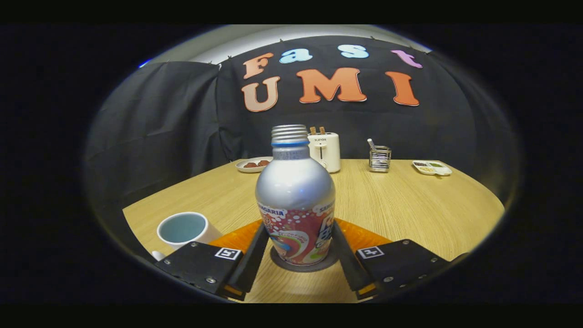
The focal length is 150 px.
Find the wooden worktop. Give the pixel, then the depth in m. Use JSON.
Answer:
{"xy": [410, 205], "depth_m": 0.254}

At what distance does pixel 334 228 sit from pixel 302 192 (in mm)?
65

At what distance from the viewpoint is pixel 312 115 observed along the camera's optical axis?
836 millimetres

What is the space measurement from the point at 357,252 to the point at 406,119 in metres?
0.879

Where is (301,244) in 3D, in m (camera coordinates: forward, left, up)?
(0.118, -0.006, -0.083)

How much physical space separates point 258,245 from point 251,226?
3.0cm

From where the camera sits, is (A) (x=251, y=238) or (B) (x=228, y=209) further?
(B) (x=228, y=209)

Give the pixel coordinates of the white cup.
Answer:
[184, 229]

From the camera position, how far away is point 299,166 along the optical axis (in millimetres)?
108

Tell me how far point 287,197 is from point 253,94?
1121mm

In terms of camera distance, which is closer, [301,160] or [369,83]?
[301,160]

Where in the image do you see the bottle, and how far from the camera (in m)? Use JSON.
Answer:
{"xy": [295, 200], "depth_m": 0.099}

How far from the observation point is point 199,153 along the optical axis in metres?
0.991

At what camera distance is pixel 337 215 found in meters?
0.280

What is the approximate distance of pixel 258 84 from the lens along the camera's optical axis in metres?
0.916

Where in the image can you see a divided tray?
(432, 167)

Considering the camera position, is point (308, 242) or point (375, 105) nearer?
point (308, 242)

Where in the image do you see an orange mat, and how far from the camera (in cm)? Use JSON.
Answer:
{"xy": [364, 237], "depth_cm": 9.8}

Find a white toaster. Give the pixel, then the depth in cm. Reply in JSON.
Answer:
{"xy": [325, 151], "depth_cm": 55.5}

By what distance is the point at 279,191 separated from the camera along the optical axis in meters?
0.101

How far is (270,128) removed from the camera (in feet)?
3.199

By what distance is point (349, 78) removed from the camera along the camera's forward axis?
67.1 cm

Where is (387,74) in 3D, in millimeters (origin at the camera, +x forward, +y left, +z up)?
(560, -547, 631)
